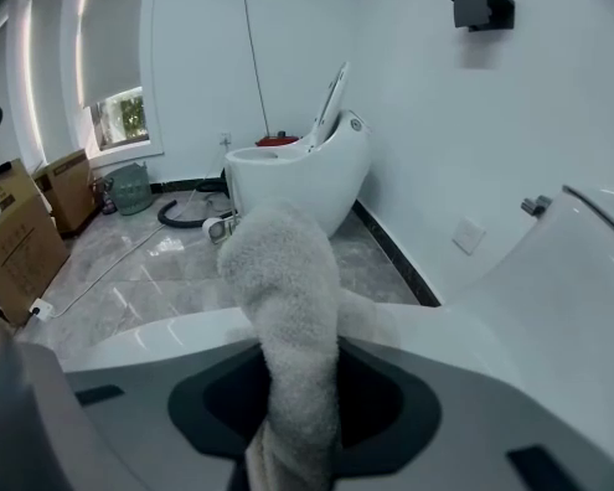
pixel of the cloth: x=292, y=339
